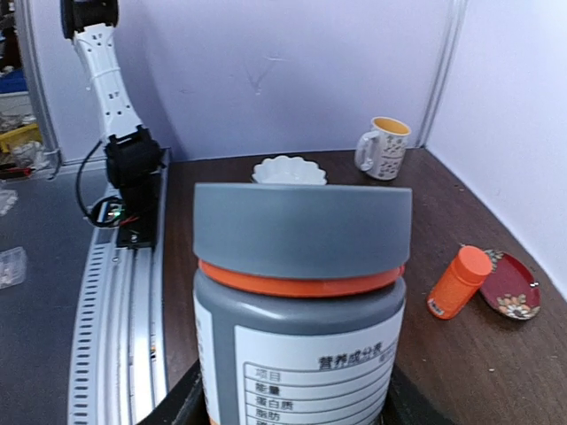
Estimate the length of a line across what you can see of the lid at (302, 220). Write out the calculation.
True size ≈ 1.4 cm
Endpoints: (301, 278), (303, 185)
Apparent size = √((303 - 301)² + (278 - 185)²) = 93 px
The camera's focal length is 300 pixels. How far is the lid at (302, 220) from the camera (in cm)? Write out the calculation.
Depth = focal length · true size / apparent size = 300 · 1.4 / 93 = 4.5 cm
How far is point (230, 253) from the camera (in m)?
0.05
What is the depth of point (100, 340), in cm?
30.7
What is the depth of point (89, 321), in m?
0.32
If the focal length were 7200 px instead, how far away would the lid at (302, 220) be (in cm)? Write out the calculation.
Depth = focal length · true size / apparent size = 7200 · 1.4 / 93 = 108.4 cm
